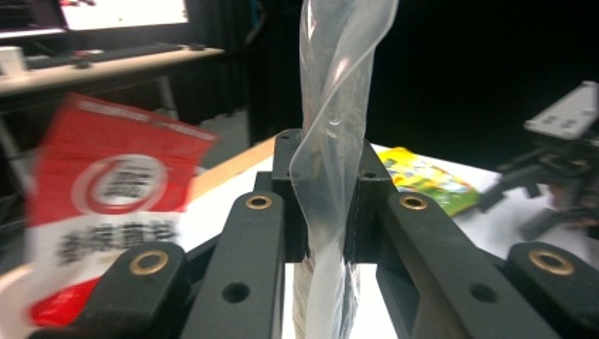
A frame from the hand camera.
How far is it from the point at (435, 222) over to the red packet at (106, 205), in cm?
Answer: 29.0
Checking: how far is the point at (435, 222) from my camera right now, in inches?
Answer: 2.8
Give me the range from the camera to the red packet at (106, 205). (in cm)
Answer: 27.4
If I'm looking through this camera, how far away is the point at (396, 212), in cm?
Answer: 7.4
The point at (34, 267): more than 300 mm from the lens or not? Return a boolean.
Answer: False
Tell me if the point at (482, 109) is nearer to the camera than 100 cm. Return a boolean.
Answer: True
